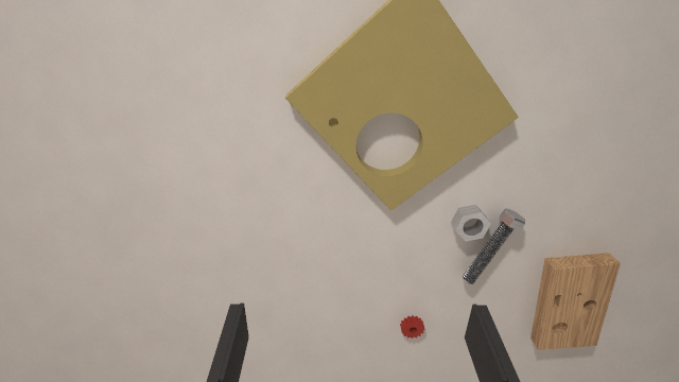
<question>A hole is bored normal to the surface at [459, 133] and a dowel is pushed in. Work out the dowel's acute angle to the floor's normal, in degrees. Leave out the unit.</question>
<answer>0</answer>
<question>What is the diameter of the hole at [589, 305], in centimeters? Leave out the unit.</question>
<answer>1.2</answer>
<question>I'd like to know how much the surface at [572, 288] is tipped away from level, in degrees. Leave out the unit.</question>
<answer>1</answer>
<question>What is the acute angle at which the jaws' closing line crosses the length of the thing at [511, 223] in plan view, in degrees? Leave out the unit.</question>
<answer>67</answer>
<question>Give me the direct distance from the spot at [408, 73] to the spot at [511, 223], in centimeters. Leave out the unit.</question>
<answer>14.9</answer>
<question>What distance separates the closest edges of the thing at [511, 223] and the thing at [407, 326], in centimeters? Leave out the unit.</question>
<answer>6.4</answer>
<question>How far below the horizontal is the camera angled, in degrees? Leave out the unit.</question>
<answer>63</answer>
